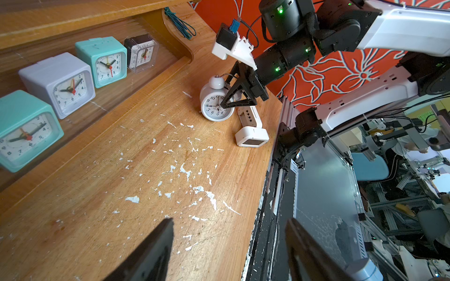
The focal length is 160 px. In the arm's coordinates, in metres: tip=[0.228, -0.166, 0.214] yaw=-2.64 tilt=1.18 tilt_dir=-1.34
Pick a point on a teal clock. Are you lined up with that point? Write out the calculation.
Teal clock: at (102, 53)
Spot straight below the gripper: (152, 244)
Gap right in the picture: about -0.148 m
Gap up in the picture: about 0.215 m
Picture right, in the arm's axes = (cos(yaw), sin(yaw)) = (cos(-2.64), sin(-2.64)) = (-0.877, -0.481)
Picture up, in the arm's axes = (-sin(yaw), cos(yaw)) = (0.481, -0.877)
Move = gap right * picture right + gap up * picture up = -0.148 * (-0.877, -0.481) + 0.215 * (0.481, -0.877) = (0.233, -0.117) m
New position = tip + move = (0.228, -0.166) + (0.233, -0.117) = (0.461, -0.283) m
Distance to move = sqrt(0.233^2 + (-0.117)^2) = 0.261 m
Lined up (within 0.02 m)? 0.261 >= 0.02, so no
